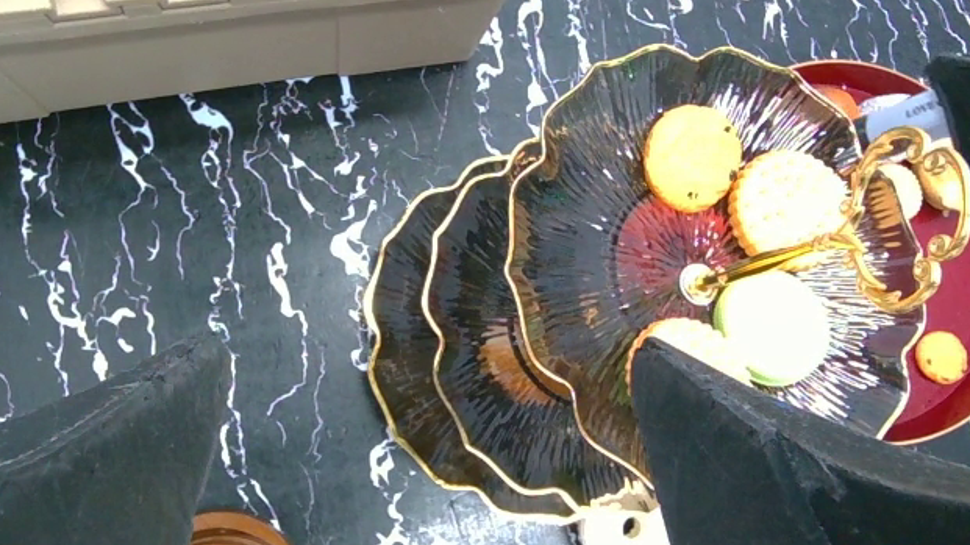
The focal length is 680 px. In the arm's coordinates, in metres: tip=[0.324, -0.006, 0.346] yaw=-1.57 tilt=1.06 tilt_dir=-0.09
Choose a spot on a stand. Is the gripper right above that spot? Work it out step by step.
Stand: at (522, 272)
Going straight down, the gripper lands at: (355, 371)
Gap right in the picture ≈ 0.043 m
Gap up in the picture ≈ 0.028 m
Picture right, in the arm's axes = (cos(yaw), sin(yaw)) = (cos(-1.57), sin(-1.57)) = (0.001, -1.000)
Picture up, in the arm's axes = (-sin(yaw), cos(yaw)) = (1.000, 0.001)
Move = gap right × picture right + gap up × picture up = 0.043 × (0.001, -1.000) + 0.028 × (1.000, 0.001) = (0.028, -0.043) m
Goal = tip + move = (0.324, -0.006) + (0.028, -0.043) = (0.352, -0.049) m
Distance to move = √(0.028² + (-0.043)²) = 0.051 m
Lined up (within 0.02 m)? 0.051 ≥ 0.02, so no
